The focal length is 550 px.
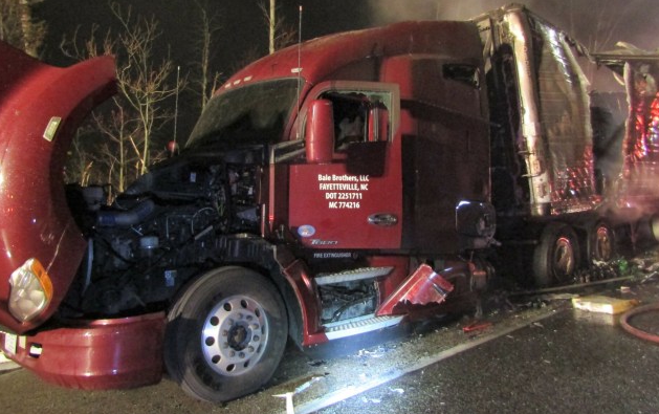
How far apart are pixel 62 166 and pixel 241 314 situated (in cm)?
159

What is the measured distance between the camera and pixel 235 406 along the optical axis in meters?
3.95

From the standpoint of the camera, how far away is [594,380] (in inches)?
163

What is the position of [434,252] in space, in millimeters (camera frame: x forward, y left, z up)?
(5464, -1044, -450)

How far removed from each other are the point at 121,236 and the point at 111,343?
853 mm

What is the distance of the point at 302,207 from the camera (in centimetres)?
455

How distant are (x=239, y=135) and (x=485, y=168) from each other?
278 cm

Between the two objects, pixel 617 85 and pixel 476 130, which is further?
pixel 617 85

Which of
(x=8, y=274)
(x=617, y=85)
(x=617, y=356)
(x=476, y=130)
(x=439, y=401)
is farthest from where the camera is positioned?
(x=617, y=85)

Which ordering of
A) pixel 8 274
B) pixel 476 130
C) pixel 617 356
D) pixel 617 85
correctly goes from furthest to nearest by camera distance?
pixel 617 85 > pixel 476 130 > pixel 617 356 > pixel 8 274

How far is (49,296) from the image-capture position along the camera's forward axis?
10.8 feet

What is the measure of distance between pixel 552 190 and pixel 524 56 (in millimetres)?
1675

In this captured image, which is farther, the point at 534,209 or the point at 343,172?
the point at 534,209

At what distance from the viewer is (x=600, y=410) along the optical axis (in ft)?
11.8

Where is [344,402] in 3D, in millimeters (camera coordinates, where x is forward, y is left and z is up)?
(3903, -105, -1410)

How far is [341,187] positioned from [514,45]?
3474 mm

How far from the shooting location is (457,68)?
5.76m

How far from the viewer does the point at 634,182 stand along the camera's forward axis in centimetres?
853

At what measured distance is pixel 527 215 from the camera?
6.92 metres

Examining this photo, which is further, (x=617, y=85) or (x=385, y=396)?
(x=617, y=85)

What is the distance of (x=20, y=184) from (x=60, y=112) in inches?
20.2

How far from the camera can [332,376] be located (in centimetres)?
451

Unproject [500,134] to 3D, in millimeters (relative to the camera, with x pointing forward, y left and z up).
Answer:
(6875, -2127, 900)
